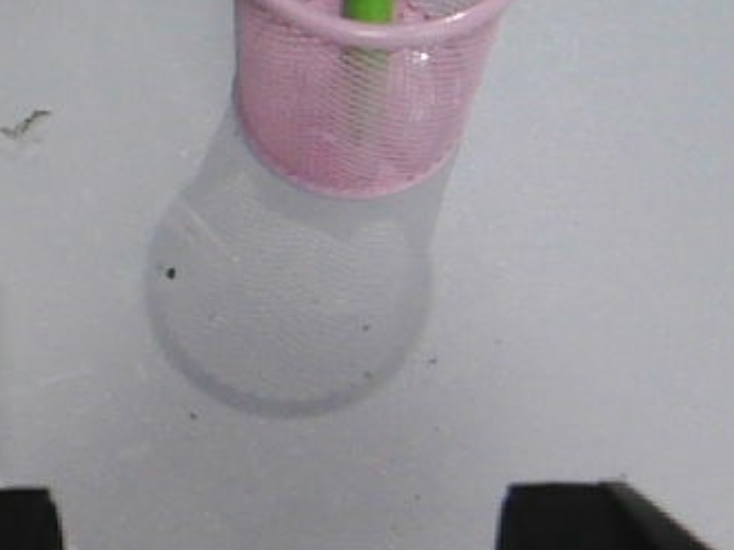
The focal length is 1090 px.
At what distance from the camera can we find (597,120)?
1.264 ft

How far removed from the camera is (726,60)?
1.308 ft

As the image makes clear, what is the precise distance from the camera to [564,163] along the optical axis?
0.378 meters

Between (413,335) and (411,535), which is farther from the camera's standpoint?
(413,335)

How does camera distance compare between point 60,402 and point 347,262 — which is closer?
point 60,402

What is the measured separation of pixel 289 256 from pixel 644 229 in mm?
117

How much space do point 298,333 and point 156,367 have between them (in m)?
0.046

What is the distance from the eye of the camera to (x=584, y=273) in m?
0.363

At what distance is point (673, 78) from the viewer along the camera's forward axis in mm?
394

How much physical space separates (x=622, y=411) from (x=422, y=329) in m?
0.065

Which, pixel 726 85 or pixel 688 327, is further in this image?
pixel 726 85

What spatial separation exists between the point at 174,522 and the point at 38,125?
14.4 centimetres

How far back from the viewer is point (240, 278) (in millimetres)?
352

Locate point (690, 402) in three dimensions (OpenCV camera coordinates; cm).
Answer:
(9.8, 3.9, 34.9)

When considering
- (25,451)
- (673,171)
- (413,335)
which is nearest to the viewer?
(25,451)

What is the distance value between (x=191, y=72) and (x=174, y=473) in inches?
5.59

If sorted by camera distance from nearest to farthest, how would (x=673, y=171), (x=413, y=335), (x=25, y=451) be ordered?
(x=25, y=451)
(x=413, y=335)
(x=673, y=171)

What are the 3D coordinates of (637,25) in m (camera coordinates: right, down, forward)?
(0.095, -0.089, 0.402)

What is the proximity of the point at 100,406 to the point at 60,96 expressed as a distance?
4.46 inches

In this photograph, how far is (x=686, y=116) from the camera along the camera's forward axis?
1.275 ft

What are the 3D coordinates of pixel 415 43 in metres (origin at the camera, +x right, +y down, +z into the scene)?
(0.012, -0.058, 0.275)

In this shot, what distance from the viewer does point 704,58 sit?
1.307 ft

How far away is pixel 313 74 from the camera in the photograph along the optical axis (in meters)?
0.300
